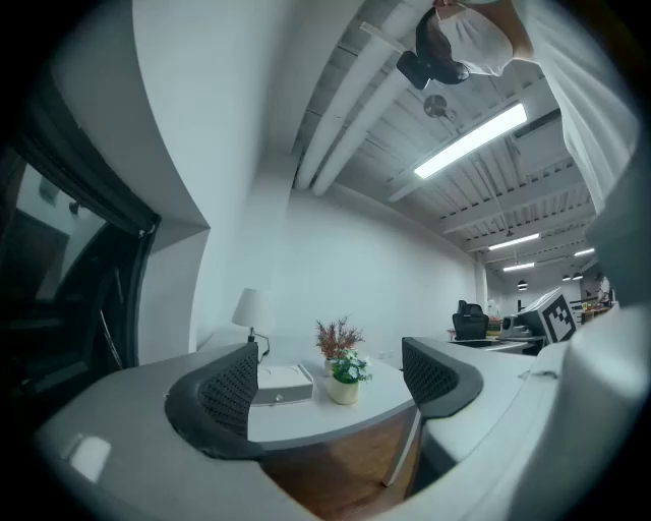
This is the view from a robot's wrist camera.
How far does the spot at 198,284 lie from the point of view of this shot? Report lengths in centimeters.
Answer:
61.7 cm.
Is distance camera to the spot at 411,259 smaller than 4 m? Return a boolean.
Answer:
True
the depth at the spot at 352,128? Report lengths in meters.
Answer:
0.974 m.
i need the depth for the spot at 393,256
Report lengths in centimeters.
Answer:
208.6 cm.
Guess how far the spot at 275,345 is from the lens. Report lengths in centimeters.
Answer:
91.1 cm.
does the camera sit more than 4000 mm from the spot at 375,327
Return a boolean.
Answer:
False
